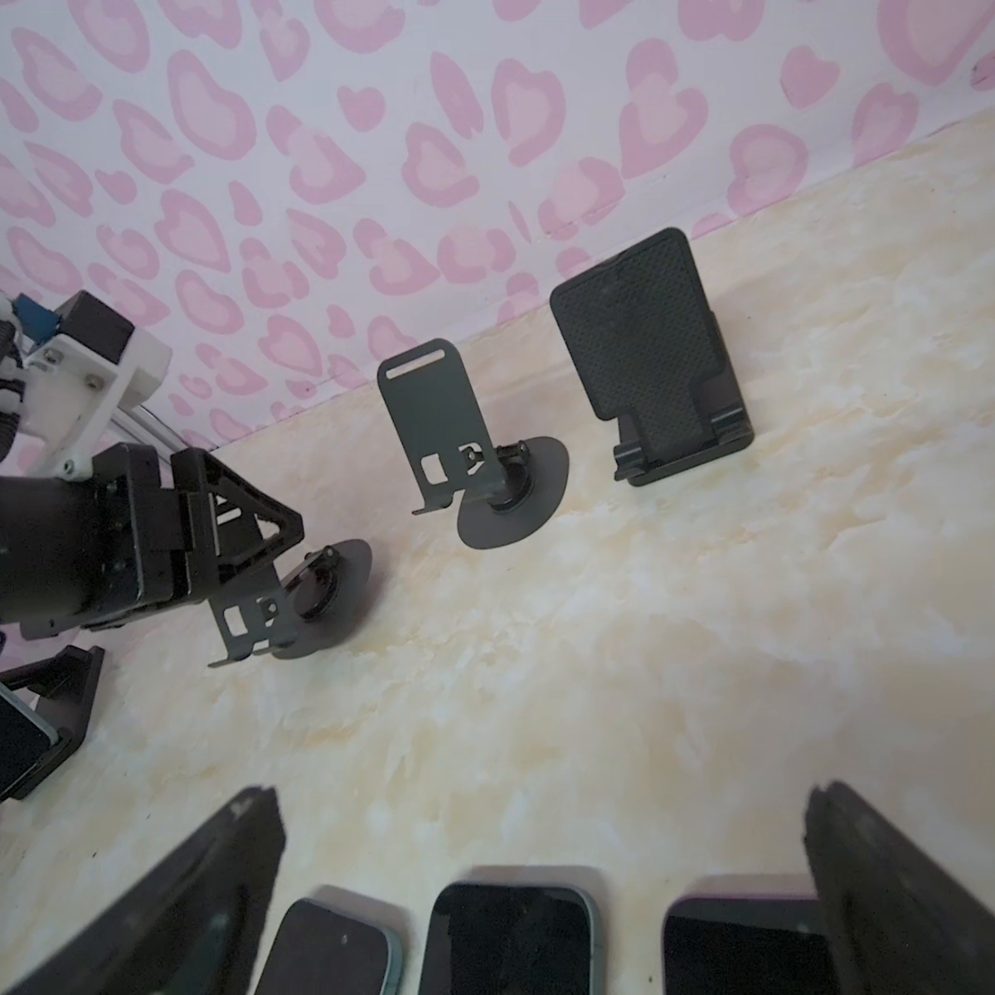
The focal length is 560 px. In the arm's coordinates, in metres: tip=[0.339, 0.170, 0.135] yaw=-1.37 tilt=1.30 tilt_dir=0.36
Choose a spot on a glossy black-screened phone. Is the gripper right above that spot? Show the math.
Glossy black-screened phone: pixel (739, 944)
Spot straight below the gripper: (731, 936)
Error right in the image ≈ 0.002 m
Error up in the image ≈ -0.001 m
Image right, in the arm's axes = (cos(yaw), sin(yaw)) = (cos(-1.37), sin(-1.37)) = (0.199, -0.980)
Image up, in the arm's axes = (-sin(yaw), cos(yaw)) = (0.980, 0.199)
Move = error right * image right + error up * image up = 0.002 * (0.199, -0.980) + (-0.001) * (0.980, 0.199) = (-0.001, -0.002) m
Goal = tip + move = (0.339, 0.170) + (-0.001, -0.002) = (0.338, 0.168) m
Length of the move = sqrt((-0.001)^2 + (-0.002)^2) = 0.002 m
Lined up (within 0.02 m)? 0.002 < 0.02, so yes
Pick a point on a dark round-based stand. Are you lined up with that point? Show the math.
Dark round-based stand: pixel (502, 520)
Spot straight below the gripper: (731, 936)
Error right in the image ≈ -0.091 m
Error up in the image ≈ 0.207 m
Image right, in the arm's axes = (cos(yaw), sin(yaw)) = (cos(-1.37), sin(-1.37)) = (0.199, -0.980)
Image up, in the arm's axes = (-sin(yaw), cos(yaw)) = (0.980, 0.199)
Move = error right * image right + error up * image up = -0.091 * (0.199, -0.980) + 0.207 * (0.980, 0.199) = (0.185, 0.130) m
Goal = tip + move = (0.339, 0.170) + (0.185, 0.130) = (0.524, 0.300) m
Length of the move = sqrt(0.185^2 + 0.130^2) = 0.226 m
Lined up (within 0.02 m)? 0.226 >= 0.02, so no
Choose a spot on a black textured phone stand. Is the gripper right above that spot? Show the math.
Black textured phone stand: pixel (634, 316)
Spot straight below the gripper: (731, 936)
Error right in the image ≈ 0.030 m, ignoring height (the point only appears left of the landing spot because of the viewpoint)
Error up in the image ≈ 0.213 m
Image right, in the arm's axes = (cos(yaw), sin(yaw)) = (cos(-1.37), sin(-1.37)) = (0.199, -0.980)
Image up, in the arm's axes = (-sin(yaw), cos(yaw)) = (0.980, 0.199)
Move = error right * image right + error up * image up = 0.030 * (0.199, -0.980) + 0.213 * (0.980, 0.199) = (0.215, 0.013) m
Goal = tip + move = (0.339, 0.170) + (0.215, 0.013) = (0.554, 0.183) m
Length of the move = sqrt(0.215^2 + 0.013^2) = 0.215 m
Lined up (within 0.02 m)? 0.215 >= 0.02, so no
